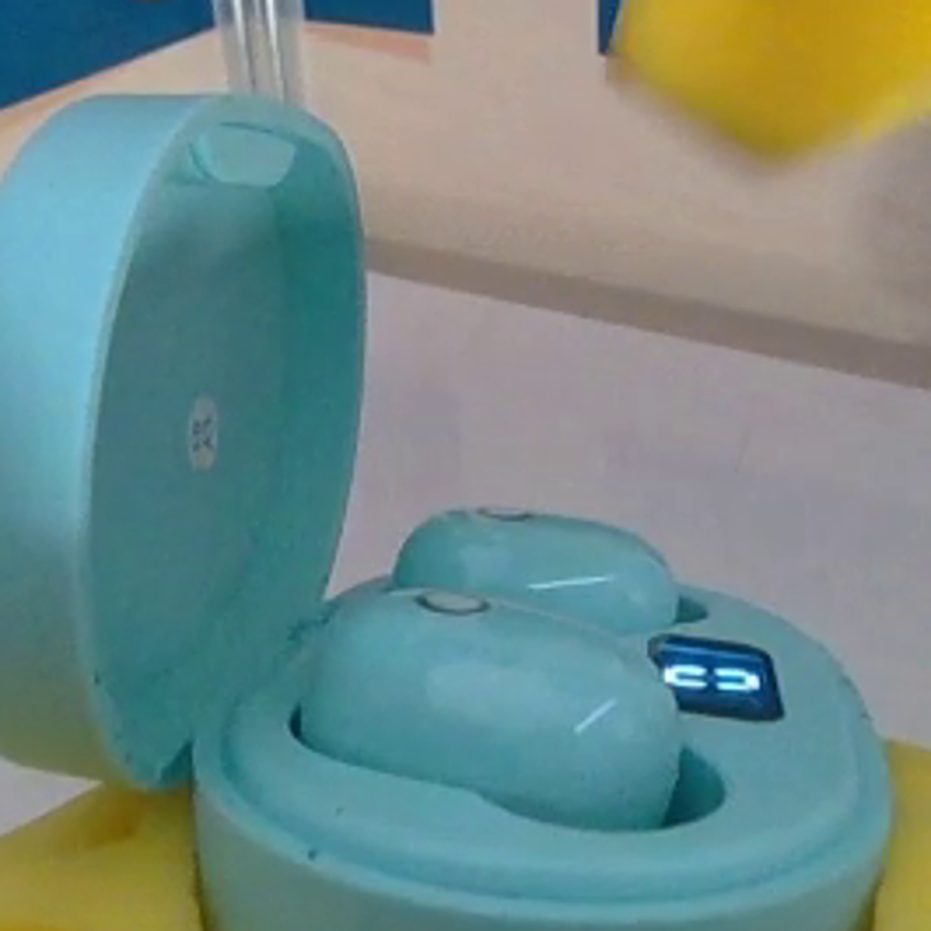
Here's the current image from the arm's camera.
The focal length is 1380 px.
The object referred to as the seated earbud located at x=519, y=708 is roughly 20 millimetres long.
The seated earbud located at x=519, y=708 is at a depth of 69 millimetres.
